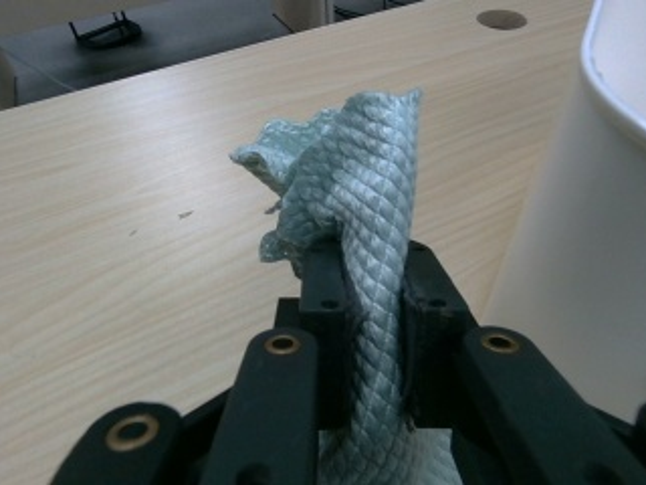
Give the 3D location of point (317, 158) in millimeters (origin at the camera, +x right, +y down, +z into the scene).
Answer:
(-1, -19, 98)

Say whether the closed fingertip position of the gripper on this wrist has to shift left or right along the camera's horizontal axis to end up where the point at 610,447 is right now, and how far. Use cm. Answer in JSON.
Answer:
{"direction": "right", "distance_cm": 2.2}

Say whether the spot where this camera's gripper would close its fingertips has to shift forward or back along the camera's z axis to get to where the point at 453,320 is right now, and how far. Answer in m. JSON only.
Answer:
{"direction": "back", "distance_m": 0.038}

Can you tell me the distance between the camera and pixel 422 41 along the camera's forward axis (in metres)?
0.429

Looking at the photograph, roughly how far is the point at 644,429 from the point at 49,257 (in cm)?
29.2

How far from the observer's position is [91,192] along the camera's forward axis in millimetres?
300

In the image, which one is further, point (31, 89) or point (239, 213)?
point (31, 89)

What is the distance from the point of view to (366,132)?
0.309 feet

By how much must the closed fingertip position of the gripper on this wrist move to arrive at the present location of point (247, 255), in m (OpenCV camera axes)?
(-0.055, 0.000, 0.142)

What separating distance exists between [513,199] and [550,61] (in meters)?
0.194

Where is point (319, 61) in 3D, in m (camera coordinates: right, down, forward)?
(-0.003, -0.170, 0.411)

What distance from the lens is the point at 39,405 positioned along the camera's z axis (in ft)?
0.662

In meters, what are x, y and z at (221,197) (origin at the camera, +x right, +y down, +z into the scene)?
(-0.067, -0.030, 0.290)

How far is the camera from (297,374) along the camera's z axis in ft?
0.208

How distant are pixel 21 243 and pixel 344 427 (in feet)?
0.889

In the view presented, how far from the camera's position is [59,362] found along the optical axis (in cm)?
21.6

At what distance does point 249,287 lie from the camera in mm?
240

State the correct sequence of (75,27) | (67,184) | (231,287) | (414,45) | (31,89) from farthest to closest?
(75,27)
(31,89)
(414,45)
(67,184)
(231,287)

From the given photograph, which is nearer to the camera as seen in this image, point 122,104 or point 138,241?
point 138,241

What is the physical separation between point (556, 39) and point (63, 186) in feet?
1.474

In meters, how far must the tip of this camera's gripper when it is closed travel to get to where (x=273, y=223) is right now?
0.165

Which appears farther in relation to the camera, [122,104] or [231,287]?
[122,104]

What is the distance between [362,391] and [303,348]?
0.066 feet

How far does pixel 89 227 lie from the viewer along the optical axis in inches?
10.94

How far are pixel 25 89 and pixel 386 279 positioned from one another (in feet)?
6.610

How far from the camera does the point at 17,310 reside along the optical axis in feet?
0.781

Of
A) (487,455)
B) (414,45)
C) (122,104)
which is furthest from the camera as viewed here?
(414,45)
